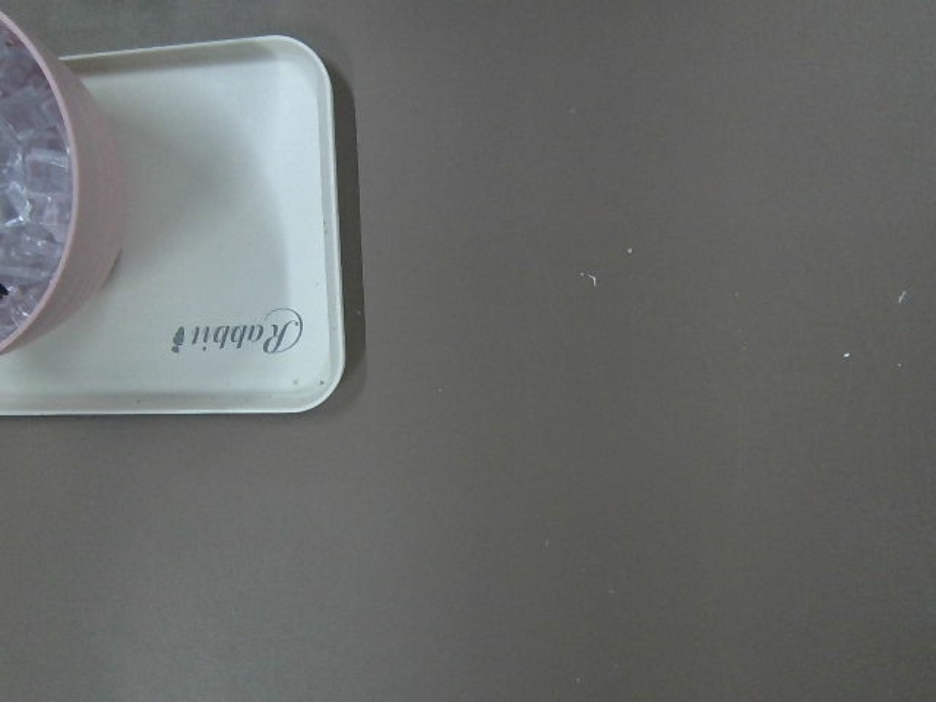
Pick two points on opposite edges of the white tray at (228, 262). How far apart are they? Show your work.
True span ≈ 22.5 cm
Edges: (167, 47), (172, 413)
Apparent span = √((172 - 167)² + (413 - 47)²) = 366 px
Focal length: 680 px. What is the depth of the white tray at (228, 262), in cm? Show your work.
Distance = focal length · true span / apparent span = 680 · 22.5 / 366 = 41.8 cm
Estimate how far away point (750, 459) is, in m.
0.393
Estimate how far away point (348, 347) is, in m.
0.420
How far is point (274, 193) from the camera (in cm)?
41.2
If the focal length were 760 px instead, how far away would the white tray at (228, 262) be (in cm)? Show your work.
Distance = focal length · true span / apparent span = 760 · 22.5 / 366 = 46.7 cm
